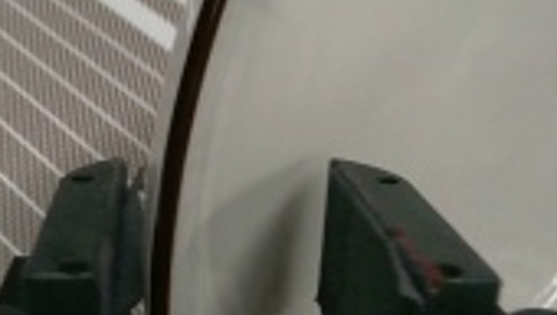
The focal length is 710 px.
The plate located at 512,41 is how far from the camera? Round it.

approx. 6 in

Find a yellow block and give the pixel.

not in the image

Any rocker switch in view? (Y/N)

N

